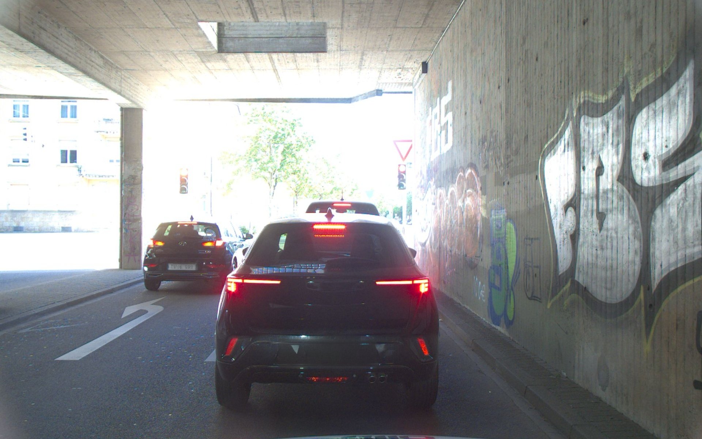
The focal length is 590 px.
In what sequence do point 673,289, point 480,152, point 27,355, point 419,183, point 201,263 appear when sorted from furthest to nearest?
1. point 419,183
2. point 201,263
3. point 480,152
4. point 27,355
5. point 673,289

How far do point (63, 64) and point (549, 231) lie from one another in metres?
9.29

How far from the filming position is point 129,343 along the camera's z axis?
280 inches

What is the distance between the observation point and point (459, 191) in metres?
10.3

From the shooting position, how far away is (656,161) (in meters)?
4.06

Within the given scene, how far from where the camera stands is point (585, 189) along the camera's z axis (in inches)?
205

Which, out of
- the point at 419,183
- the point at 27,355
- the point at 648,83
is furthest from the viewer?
the point at 419,183

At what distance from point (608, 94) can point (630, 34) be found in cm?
48

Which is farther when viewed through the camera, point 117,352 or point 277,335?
point 117,352

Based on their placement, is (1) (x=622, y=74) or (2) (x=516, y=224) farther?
(2) (x=516, y=224)

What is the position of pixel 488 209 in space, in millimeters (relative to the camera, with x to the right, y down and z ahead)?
(1885, -89, 8436)

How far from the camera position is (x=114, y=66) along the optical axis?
13.2m

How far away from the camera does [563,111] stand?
5.72 meters

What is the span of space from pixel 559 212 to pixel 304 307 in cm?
294

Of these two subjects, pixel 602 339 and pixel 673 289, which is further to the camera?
pixel 602 339

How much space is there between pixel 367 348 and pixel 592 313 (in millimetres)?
2125

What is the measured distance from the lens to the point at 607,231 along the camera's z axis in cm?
481

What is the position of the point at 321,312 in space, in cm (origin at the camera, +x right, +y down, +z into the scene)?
(-25, 65, 420)

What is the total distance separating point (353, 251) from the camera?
14.6 feet

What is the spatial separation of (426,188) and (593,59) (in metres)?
8.77

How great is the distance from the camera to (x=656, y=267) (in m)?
4.06

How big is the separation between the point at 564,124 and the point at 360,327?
2.93m

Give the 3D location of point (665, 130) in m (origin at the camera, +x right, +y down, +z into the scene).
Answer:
(2.07, -0.55, 3.96)
